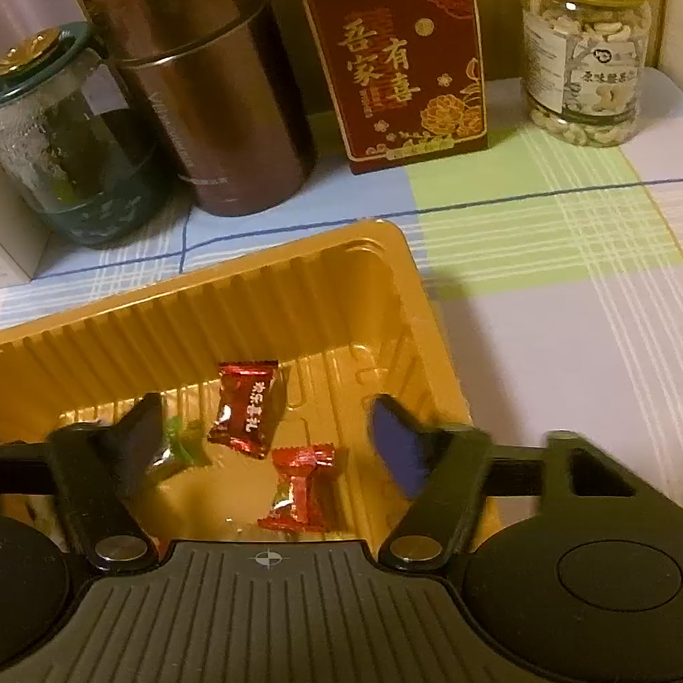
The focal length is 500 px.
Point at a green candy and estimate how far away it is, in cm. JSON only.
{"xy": [179, 447], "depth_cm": 26.9}
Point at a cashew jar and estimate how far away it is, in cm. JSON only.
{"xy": [584, 41], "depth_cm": 25.7}
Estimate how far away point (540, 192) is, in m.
0.307
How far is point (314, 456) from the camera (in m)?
0.238
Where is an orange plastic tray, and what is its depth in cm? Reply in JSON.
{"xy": [202, 289], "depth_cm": 25.9}
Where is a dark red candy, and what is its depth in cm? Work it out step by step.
Location: (246, 417)
Endpoints: (240, 453), (255, 361)
Size in the image = sqrt((255 - 240)^2 + (453 - 361)^2) = 93 px
Physical size ≈ 5.2 cm
Distance from the camera = focal length * physical size / size in the image = 500 * 5.2 / 93 = 28.0 cm
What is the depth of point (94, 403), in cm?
31.0
